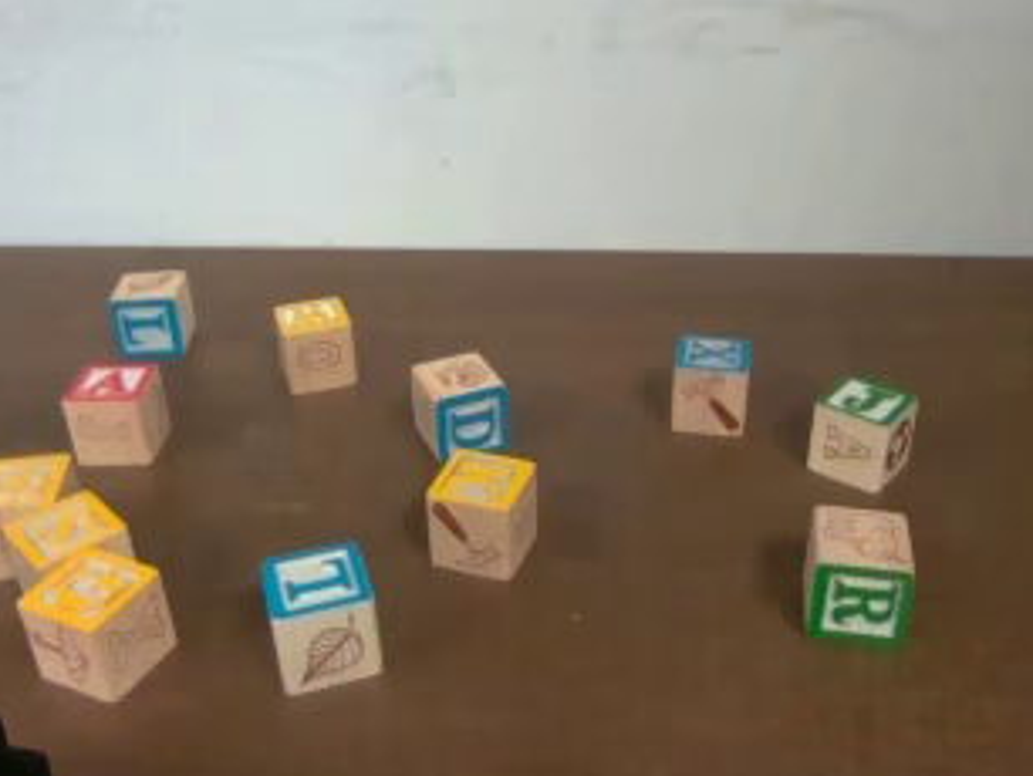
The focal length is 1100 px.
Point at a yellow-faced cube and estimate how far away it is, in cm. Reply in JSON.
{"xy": [484, 484], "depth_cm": 37.0}
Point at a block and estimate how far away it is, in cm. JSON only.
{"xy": [96, 612], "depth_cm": 31.9}
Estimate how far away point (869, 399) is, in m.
0.418
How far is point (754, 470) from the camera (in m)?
0.434
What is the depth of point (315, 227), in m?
0.631
